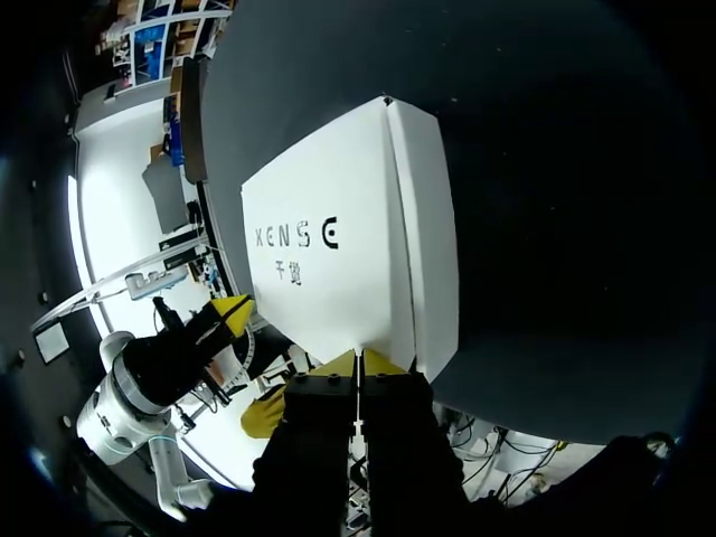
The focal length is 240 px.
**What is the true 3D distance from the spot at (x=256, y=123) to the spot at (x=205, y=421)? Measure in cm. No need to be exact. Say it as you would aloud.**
three hundred seventy centimetres

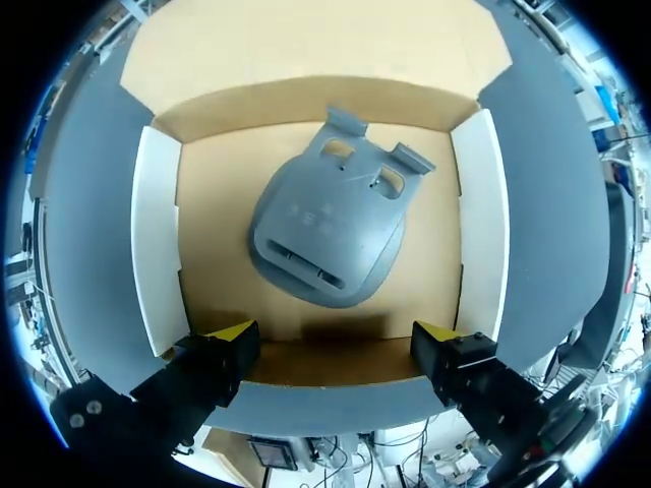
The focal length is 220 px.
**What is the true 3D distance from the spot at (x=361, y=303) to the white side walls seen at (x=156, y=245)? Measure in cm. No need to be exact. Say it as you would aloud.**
thirteen centimetres

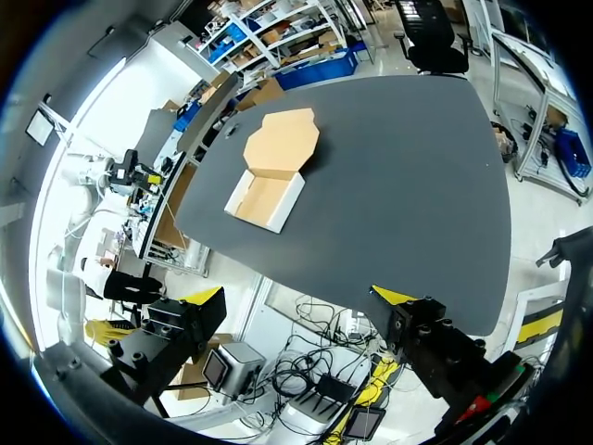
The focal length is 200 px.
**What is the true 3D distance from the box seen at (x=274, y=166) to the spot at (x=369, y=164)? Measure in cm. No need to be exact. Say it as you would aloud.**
twenty-four centimetres

